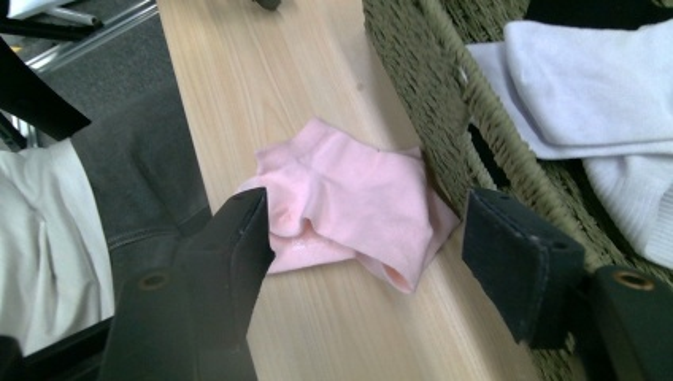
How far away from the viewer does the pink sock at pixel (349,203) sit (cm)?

It's roughly 24.7 cm from the lens.

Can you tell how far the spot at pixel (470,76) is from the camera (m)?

Depth: 0.143 m.

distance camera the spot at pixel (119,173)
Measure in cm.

The depth is 38.8 cm.

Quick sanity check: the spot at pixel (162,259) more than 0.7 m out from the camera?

nope

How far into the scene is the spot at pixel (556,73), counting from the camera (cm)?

Close to 21.5 cm.

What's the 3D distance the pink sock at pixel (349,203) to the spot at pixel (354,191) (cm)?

Roughly 1.3 cm.

